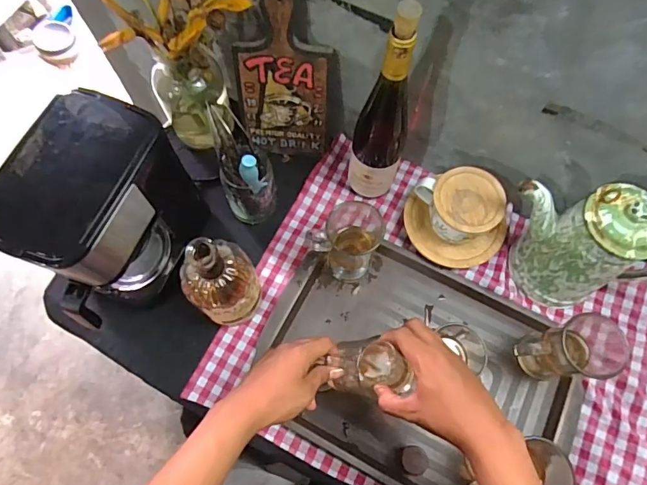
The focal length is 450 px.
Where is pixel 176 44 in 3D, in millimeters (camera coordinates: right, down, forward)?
(-188, -253, 572)

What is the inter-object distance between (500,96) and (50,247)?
21.06 inches

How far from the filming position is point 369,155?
0.642 m

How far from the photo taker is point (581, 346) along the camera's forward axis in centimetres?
58.6

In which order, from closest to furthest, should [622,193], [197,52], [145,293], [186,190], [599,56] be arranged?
[599,56]
[622,193]
[197,52]
[186,190]
[145,293]

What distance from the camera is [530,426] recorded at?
628 millimetres

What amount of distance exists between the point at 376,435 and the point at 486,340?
21.0cm

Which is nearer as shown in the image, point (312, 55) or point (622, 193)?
point (622, 193)

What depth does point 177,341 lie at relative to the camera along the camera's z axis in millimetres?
724

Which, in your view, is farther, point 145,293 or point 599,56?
point 145,293

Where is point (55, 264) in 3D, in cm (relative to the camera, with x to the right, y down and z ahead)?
(-27.1, 2.2, 45.6)

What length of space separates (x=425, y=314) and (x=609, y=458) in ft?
0.950

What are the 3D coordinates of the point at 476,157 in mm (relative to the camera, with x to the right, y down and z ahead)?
(227, -127, 670)

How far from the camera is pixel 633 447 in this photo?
1.929ft

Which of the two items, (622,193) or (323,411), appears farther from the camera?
(323,411)

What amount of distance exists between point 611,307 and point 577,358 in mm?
143

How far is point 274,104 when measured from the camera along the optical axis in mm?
680

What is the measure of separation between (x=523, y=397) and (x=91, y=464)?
3.699 feet

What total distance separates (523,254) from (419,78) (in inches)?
11.72

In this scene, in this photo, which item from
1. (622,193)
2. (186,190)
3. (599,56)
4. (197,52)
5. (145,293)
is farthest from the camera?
(145,293)

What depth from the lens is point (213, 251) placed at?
497mm

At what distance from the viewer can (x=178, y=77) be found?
0.636 metres

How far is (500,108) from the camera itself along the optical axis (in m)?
0.567
